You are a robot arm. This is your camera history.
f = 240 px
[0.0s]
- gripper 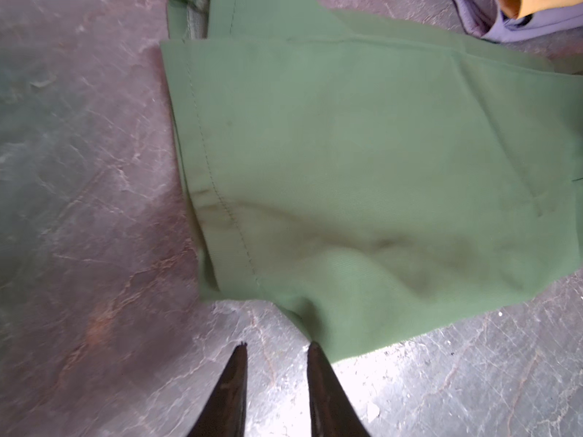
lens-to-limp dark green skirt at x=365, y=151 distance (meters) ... 0.177
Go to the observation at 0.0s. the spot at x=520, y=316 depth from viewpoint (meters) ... 0.206
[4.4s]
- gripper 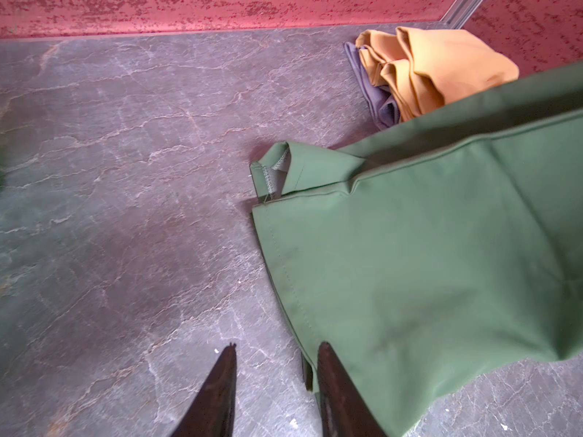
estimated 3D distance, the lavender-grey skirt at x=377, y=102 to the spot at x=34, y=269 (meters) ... 0.420
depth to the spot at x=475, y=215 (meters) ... 0.223
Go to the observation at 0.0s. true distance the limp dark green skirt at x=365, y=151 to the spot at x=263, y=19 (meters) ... 0.108
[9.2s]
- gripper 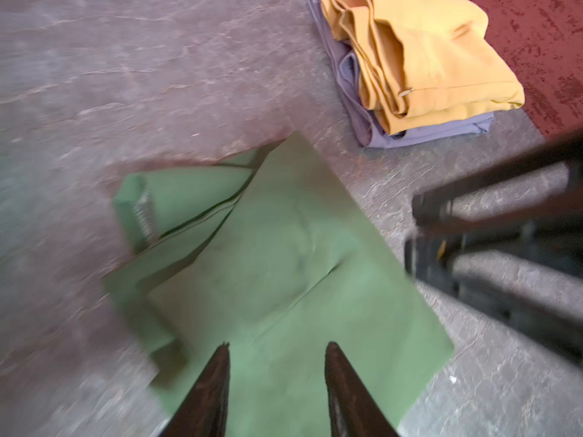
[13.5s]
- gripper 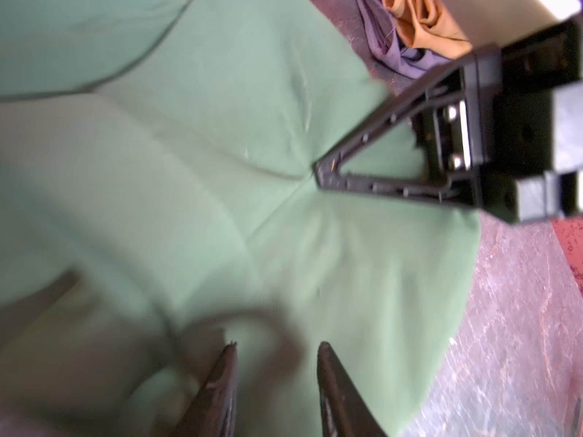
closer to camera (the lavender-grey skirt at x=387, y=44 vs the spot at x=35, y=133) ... spot at x=35, y=133
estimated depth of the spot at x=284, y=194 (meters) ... 0.117
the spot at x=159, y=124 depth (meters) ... 0.095
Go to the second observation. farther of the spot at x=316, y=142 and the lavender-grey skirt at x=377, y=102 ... lavender-grey skirt at x=377, y=102
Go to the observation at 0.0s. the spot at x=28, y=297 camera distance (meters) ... 0.122
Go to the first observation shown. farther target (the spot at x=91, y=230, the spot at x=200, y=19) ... spot at x=200, y=19
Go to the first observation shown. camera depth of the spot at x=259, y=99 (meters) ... 0.166
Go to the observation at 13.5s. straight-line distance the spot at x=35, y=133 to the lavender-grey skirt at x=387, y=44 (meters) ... 0.274
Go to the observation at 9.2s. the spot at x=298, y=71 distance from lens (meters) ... 0.313
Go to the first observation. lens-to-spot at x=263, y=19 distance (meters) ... 0.164
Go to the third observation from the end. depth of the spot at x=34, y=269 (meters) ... 0.181
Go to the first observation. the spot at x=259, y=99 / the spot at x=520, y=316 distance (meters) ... 0.255
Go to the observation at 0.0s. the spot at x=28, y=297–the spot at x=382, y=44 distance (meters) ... 0.272
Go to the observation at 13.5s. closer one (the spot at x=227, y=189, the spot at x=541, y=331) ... spot at x=227, y=189
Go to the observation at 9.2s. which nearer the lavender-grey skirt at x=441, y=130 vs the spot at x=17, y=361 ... spot at x=17, y=361
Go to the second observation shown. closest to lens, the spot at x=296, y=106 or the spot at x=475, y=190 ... spot at x=475, y=190
